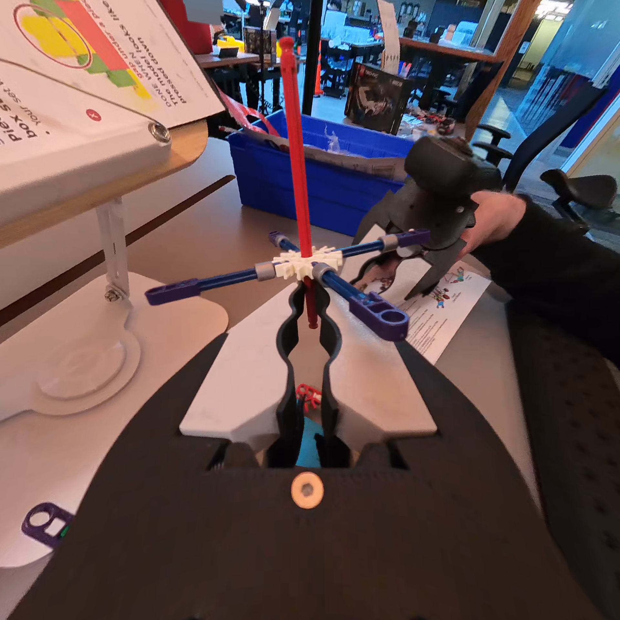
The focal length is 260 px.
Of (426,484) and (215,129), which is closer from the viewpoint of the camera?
(426,484)

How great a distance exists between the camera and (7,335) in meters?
0.246

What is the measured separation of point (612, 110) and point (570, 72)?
1.847 meters

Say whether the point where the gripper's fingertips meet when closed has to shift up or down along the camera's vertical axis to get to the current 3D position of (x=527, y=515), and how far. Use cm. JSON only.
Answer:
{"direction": "down", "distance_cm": 5.4}

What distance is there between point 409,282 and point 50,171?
10.02 inches

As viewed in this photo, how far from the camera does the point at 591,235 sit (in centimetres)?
241.6

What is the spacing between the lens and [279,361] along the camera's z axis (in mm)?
83

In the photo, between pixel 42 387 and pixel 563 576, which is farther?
pixel 42 387

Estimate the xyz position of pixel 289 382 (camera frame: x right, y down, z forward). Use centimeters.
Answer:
(-0.6, 2.1, 7.6)

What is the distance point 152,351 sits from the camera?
0.250m

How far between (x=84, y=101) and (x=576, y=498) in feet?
1.378

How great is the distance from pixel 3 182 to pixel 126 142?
0.058 meters

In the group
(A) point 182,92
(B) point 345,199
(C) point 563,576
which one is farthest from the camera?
(B) point 345,199

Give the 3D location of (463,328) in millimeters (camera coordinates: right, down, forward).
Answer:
(192, 23, 324)

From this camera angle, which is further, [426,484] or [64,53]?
[64,53]

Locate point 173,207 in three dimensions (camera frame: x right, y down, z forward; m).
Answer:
(-0.220, -0.165, 0.420)

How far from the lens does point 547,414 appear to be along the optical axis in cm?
24.2

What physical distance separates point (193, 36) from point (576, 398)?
2.823 metres

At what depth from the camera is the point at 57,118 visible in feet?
0.445

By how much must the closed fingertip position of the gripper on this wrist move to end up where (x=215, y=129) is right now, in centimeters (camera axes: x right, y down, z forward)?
(-61.7, -116.2, 154.1)

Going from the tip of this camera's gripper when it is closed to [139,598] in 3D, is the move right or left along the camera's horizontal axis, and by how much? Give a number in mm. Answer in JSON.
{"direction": "left", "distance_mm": 25}

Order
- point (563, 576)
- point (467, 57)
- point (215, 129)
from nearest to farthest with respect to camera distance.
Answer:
1. point (563, 576)
2. point (215, 129)
3. point (467, 57)

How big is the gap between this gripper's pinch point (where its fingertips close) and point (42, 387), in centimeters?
23.6

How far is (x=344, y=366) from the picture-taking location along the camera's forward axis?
0.266 feet

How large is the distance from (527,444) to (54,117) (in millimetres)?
414

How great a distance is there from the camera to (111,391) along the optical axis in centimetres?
21.7

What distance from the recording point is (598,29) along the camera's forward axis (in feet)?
11.497
